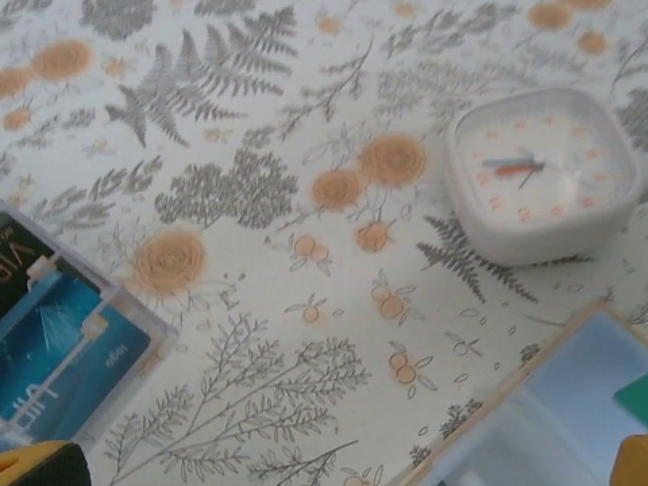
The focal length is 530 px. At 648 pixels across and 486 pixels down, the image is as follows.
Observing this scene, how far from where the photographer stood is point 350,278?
0.960 feet

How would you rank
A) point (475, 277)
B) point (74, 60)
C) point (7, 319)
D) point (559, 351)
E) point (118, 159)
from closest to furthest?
point (7, 319), point (559, 351), point (475, 277), point (118, 159), point (74, 60)

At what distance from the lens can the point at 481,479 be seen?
0.228 m

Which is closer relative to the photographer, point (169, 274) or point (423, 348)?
point (423, 348)

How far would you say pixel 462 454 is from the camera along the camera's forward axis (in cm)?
23.3

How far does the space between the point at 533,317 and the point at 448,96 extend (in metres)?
0.161

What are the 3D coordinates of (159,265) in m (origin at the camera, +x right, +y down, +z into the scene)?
(-0.093, 0.013, 0.303)

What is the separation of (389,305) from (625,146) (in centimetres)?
14.6

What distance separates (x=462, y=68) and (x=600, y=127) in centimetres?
11.6

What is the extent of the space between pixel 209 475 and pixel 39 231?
0.464 feet

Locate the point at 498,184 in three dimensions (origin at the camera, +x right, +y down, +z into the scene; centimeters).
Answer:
(9.3, -3.1, 28.2)

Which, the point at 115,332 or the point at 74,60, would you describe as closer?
the point at 115,332

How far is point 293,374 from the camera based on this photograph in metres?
0.268

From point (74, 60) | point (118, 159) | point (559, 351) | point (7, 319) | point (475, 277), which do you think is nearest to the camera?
point (7, 319)

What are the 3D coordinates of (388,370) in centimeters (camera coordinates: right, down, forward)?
(3.2, 6.5, 26.6)

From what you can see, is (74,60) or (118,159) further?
(74,60)

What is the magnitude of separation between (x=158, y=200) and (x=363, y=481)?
200mm

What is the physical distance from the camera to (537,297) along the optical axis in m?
0.281

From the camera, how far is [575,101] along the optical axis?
0.959 ft

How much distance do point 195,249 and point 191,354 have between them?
0.063 meters

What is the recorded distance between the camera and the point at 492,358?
26.6cm

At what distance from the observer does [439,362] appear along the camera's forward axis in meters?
0.266

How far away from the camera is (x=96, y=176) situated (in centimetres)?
33.8
